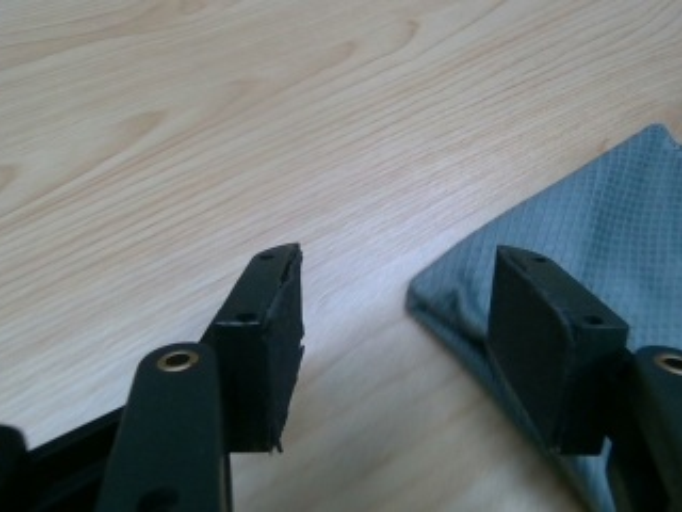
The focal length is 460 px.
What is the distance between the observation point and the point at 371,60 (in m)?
0.19

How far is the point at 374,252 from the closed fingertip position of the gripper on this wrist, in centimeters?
3.0

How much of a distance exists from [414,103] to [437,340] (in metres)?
0.10

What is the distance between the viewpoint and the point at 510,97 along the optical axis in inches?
7.19

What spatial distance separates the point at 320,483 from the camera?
0.11 metres

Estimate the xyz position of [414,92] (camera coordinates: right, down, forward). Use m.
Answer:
(0.029, -0.064, 0.181)

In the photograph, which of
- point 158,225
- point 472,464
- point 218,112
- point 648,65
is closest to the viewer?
point 472,464

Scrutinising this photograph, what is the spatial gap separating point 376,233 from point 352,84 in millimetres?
71

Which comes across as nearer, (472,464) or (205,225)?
(472,464)

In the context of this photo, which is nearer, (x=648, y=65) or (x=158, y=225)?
(x=158, y=225)

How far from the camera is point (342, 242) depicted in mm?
143

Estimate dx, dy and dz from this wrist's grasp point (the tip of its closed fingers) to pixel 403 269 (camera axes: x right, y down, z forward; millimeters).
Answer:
(7, -3, 26)

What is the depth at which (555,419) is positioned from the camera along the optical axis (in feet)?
0.24

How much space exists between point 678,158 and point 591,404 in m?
0.14

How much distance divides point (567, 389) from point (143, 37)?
199 millimetres

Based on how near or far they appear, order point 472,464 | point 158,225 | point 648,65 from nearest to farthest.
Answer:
point 472,464 → point 158,225 → point 648,65

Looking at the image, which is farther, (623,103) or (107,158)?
(623,103)

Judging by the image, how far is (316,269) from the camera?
0.14 m

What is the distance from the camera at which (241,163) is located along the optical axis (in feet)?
0.52

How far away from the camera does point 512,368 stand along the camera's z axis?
0.09m

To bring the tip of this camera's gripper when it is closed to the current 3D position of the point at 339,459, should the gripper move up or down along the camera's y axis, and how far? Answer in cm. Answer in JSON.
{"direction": "down", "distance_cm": 4.1}

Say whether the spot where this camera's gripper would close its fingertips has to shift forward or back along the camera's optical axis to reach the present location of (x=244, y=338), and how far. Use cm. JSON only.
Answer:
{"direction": "back", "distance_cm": 4.1}

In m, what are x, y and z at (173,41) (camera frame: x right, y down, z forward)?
(-0.068, -0.087, 0.189)

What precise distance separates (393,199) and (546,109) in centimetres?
7.9

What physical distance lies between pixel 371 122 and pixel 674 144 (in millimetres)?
113

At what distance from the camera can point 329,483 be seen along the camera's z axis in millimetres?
108

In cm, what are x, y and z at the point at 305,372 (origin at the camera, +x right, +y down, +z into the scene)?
(-0.9, 3.0, 12.2)
